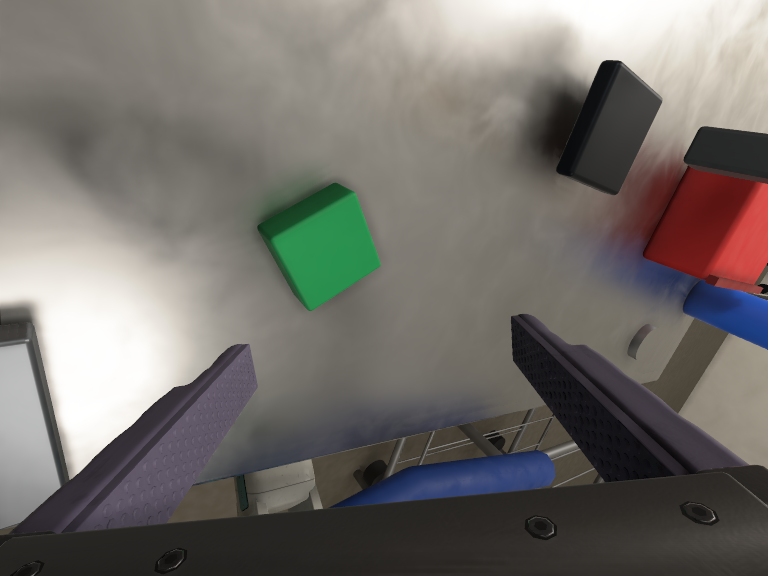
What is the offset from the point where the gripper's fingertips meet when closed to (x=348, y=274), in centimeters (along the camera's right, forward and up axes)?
(-2.4, 9.0, 4.2)

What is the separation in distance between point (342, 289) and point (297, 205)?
6.7cm

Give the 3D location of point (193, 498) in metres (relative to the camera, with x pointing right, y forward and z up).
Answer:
(-0.674, 1.459, -0.745)

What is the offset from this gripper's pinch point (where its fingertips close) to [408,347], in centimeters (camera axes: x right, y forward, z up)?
(2.6, 20.9, -2.8)

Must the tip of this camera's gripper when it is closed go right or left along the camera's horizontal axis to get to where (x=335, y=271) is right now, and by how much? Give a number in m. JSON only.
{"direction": "left", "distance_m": 0.033}

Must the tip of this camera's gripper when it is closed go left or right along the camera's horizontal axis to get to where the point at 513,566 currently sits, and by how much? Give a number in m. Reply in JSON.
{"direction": "right", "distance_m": 0.019}

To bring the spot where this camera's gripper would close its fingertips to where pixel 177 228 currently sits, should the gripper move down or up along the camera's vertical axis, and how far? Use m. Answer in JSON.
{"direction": "up", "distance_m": 0.068}

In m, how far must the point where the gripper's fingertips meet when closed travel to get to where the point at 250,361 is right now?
0.07

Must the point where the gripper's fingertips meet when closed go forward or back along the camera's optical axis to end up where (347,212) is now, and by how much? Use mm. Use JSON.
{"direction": "forward", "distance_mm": 67}

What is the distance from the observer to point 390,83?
28.3 centimetres

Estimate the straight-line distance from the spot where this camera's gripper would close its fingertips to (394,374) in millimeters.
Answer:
222

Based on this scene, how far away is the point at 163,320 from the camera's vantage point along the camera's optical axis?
0.27m

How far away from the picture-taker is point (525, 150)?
1.265 ft

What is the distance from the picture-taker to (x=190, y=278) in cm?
26.5

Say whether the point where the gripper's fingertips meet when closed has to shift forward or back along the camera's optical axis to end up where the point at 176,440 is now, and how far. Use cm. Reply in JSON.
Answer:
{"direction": "back", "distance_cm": 7.3}

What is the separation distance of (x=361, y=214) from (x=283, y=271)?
0.217 ft

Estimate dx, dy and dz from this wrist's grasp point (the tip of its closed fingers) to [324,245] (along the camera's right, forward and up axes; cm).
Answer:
(-3.8, 6.9, 6.0)

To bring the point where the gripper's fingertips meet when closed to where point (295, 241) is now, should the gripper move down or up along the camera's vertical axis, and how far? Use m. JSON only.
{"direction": "up", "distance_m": 0.061}

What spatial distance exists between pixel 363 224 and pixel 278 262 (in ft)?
0.21

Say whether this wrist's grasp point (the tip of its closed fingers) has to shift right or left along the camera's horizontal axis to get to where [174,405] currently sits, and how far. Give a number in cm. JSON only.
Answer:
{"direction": "left", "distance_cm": 7.2}
